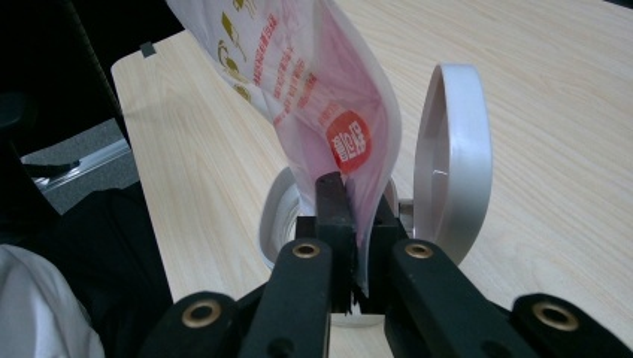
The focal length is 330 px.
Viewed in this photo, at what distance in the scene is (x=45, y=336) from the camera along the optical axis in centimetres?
28.0

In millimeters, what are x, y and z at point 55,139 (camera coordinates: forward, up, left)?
(1226, 150, 991)

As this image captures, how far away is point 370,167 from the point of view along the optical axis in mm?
90

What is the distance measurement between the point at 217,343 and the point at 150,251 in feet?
1.341

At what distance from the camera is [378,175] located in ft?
0.279

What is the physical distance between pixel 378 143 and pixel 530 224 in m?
0.234

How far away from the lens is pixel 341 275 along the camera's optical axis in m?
0.081

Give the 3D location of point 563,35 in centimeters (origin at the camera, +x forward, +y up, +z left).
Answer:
(38.2, 17.1, -29.4)

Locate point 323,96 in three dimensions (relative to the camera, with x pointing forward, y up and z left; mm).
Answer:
(121, 31, -3)

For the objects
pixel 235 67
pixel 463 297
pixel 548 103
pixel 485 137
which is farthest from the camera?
pixel 548 103

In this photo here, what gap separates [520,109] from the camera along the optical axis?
1.074ft

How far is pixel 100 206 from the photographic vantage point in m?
0.452

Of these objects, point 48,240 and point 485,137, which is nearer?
point 485,137

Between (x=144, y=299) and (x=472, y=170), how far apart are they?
1.266 feet

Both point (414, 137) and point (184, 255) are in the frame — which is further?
point (414, 137)

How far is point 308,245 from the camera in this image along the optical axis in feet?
0.243

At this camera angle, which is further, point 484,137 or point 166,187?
point 166,187

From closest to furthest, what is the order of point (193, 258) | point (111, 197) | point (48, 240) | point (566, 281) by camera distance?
point (566, 281) → point (193, 258) → point (48, 240) → point (111, 197)

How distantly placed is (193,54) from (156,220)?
296mm

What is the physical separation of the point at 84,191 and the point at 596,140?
144.5cm

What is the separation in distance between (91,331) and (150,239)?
0.405ft

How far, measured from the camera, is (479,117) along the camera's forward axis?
98 millimetres

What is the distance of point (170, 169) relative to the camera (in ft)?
1.193
